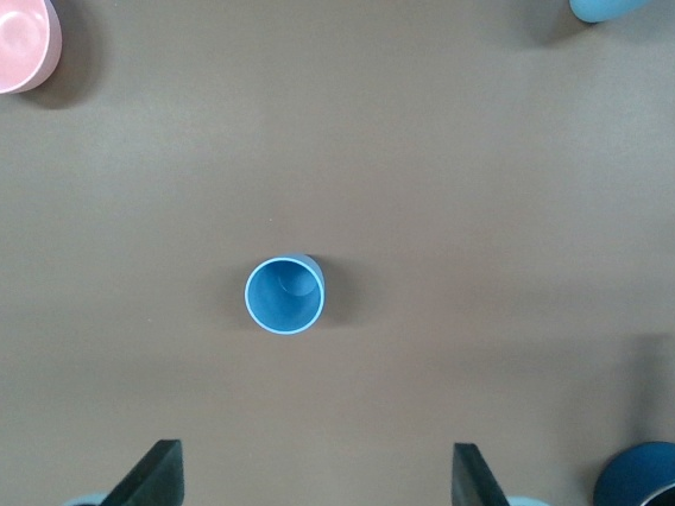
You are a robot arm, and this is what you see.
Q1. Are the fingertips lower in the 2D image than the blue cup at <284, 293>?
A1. yes

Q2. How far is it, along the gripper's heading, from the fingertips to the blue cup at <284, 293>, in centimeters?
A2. ~38.1 cm

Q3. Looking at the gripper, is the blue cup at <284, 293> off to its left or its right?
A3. left

